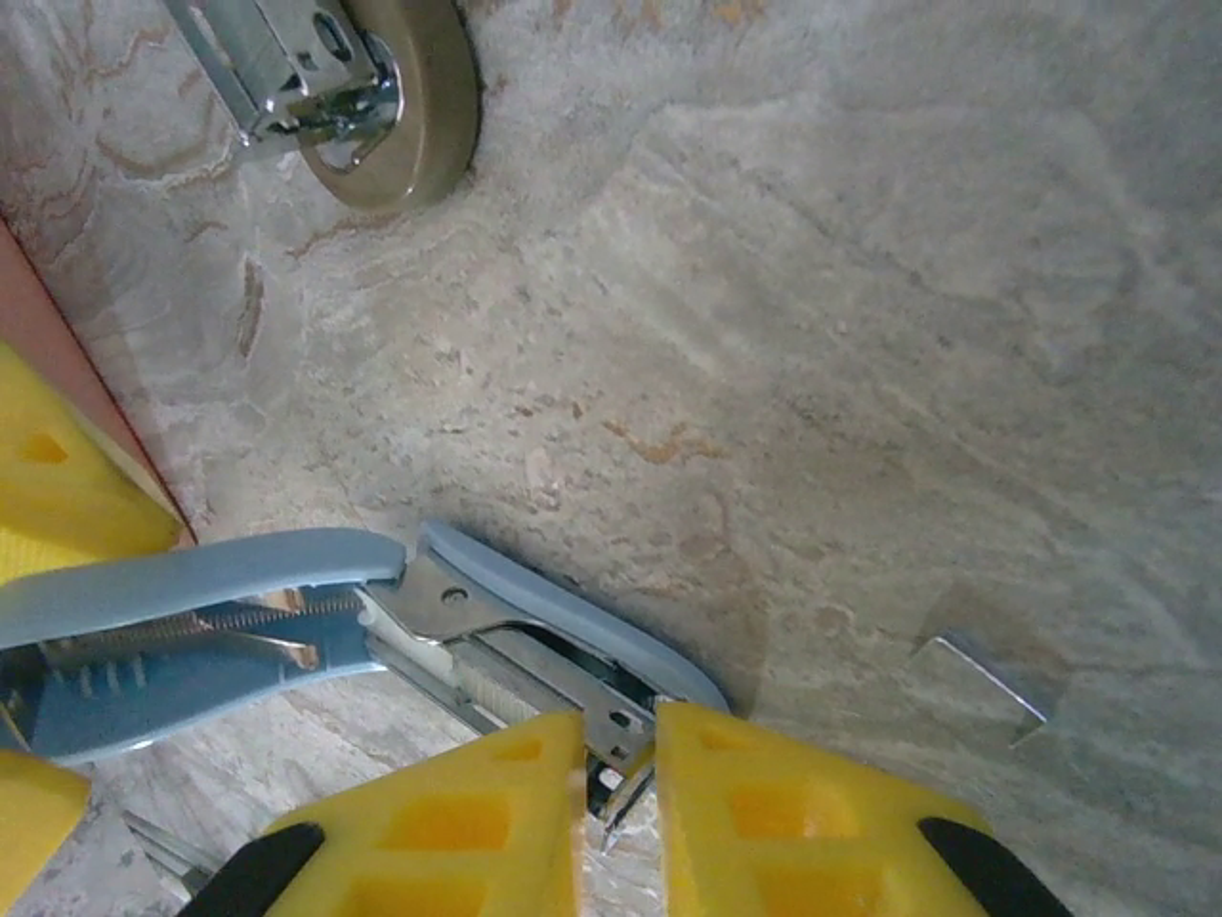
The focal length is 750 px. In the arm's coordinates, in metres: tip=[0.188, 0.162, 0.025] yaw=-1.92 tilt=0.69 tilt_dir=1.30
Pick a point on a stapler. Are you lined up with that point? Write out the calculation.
Stapler: at (121, 650)
Where the gripper would land if lowered vertically: (630, 733)
Error right in the image ≈ -0.061 m
Error up in the image ≈ 0.006 m
Image right, in the arm's axes = (cos(yaw), sin(yaw)) = (cos(-1.92), sin(-1.92)) = (-0.342, -0.940)
Image up, in the arm's axes = (-sin(yaw), cos(yaw)) = (0.940, -0.342)
Move = error right × image right + error up × image up = -0.061 × (-0.342, -0.940) + 0.006 × (0.940, -0.342) = (0.027, 0.055) m
New position = tip + move = (0.188, 0.162) + (0.027, 0.055) = (0.215, 0.217) m
Length of the move = √(0.027² + 0.055²) = 0.061 m
Lined up (within 0.02 m)? 0.061 ≥ 0.02, so no
